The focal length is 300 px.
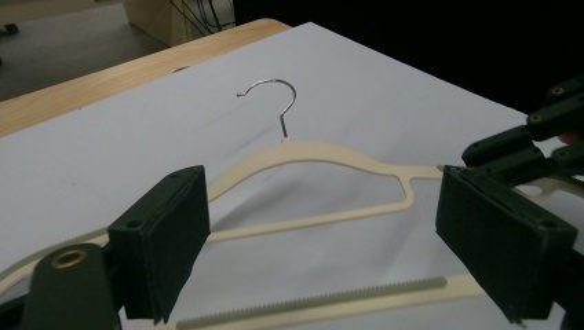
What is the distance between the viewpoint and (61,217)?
0.225 metres

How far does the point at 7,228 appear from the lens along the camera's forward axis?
21.5 centimetres

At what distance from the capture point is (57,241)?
0.212 m

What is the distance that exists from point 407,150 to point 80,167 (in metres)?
0.316

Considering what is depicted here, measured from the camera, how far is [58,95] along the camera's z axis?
356 mm

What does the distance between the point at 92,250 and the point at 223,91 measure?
320mm

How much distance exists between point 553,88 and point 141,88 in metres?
0.382

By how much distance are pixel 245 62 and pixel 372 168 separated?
0.278 m

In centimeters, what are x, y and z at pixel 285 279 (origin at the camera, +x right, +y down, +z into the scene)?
(-0.5, 8.1, 21.1)

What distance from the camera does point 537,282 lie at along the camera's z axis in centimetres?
6.5

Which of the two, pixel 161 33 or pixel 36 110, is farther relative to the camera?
pixel 161 33

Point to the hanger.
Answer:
[324, 156]

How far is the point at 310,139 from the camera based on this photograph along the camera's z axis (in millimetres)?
318

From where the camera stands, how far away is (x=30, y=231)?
0.705 feet

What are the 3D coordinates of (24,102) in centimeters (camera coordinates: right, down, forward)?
(-30.8, -7.2, 34.0)

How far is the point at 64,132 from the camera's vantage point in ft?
0.941

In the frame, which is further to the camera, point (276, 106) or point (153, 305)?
point (276, 106)

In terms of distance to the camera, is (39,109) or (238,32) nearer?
(39,109)
